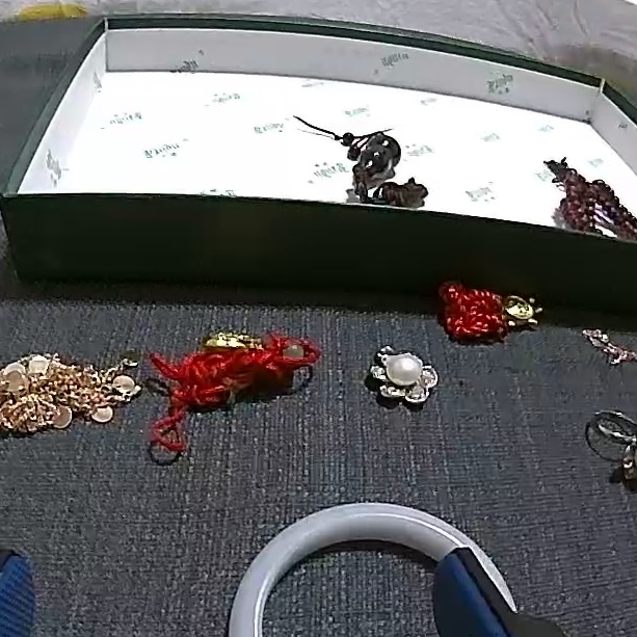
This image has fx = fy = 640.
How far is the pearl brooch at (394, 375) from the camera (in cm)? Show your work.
Physical size ≈ 2.2 cm
Edges: (369, 370), (437, 384)
Size in the image = √((437 - 369)² + (384 - 370)²) = 69 px
Depth = focal length · physical size / size in the image = 640 · 2.2 / 69 = 20.4 cm
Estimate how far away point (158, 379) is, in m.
0.189
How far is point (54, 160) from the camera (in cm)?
25.0
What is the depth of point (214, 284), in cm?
21.8
